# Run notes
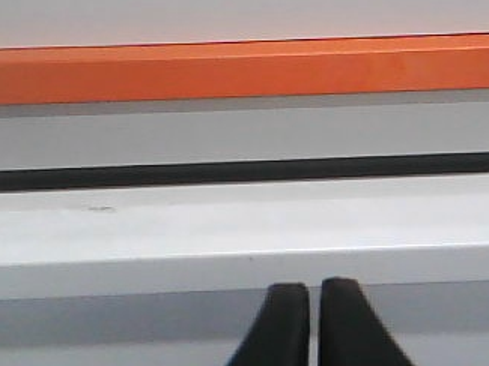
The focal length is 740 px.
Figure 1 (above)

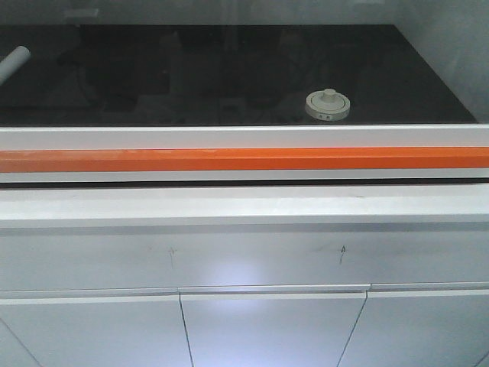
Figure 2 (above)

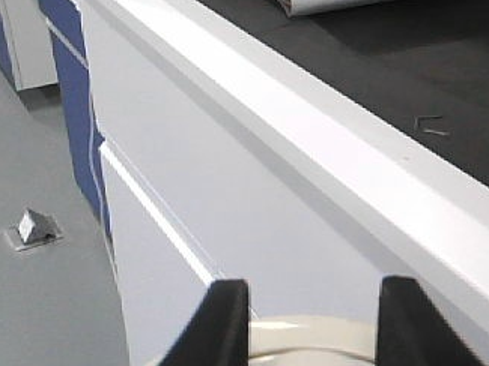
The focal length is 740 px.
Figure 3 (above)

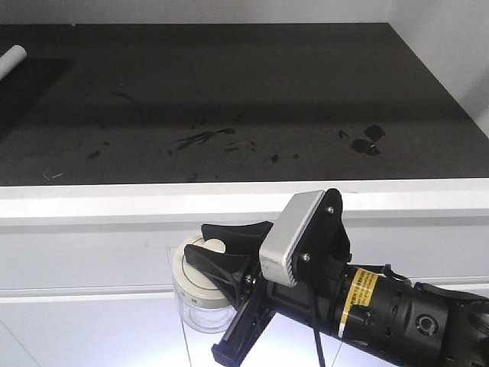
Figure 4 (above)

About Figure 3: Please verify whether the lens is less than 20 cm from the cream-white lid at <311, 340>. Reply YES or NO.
YES
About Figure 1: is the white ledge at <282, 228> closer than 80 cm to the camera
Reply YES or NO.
YES
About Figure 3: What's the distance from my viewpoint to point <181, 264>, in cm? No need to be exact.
The depth is 78 cm.
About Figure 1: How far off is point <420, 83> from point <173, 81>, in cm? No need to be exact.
Somewhere around 12 cm.
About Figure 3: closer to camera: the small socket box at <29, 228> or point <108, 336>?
The nearer one is point <108, 336>.
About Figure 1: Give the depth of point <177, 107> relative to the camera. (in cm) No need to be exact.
Somewhere near 39 cm.
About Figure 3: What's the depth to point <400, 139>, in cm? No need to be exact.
I'd say 46 cm.
